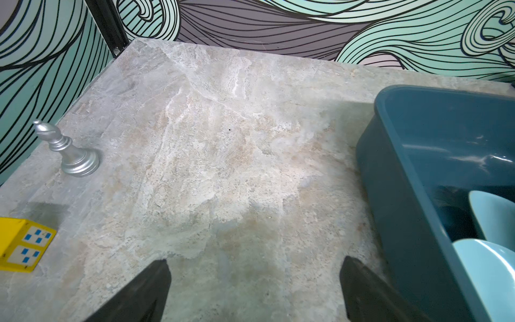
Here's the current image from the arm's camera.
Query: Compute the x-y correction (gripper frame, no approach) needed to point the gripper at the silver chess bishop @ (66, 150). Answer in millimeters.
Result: left: 169mm / up: 24mm
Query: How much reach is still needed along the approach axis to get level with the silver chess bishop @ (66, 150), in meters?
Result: 0.087m
